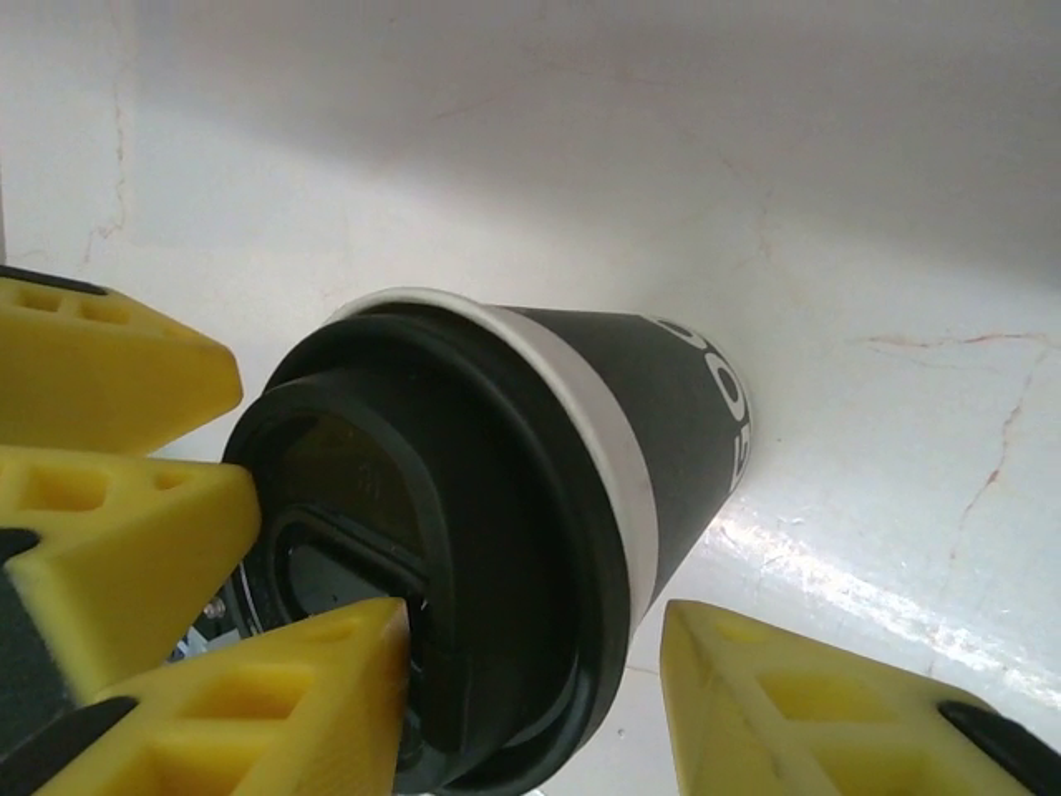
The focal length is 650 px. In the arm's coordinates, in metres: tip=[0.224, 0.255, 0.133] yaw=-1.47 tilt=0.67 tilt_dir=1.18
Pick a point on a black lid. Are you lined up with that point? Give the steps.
Black lid: pixel (425, 473)
Where the gripper would land if it went straight down: (536, 630)
Offset right in the image: about -0.013 m
Offset up in the image: about 0.024 m
Image right, in the arm's axes = (cos(yaw), sin(yaw)) = (cos(-1.47), sin(-1.47)) = (0.101, -0.995)
Image up, in the arm's axes = (-sin(yaw), cos(yaw)) = (0.995, 0.101)
Move = offset right * image right + offset up * image up = -0.013 * (0.101, -0.995) + 0.024 * (0.995, 0.101) = (0.023, 0.015) m
Target = tip + move = (0.224, 0.255) + (0.023, 0.015) = (0.247, 0.270) m
Distance to move = sqrt(0.023^2 + 0.015^2) = 0.027 m
Lined up (within 0.02 m)? 0.027 >= 0.02, so no
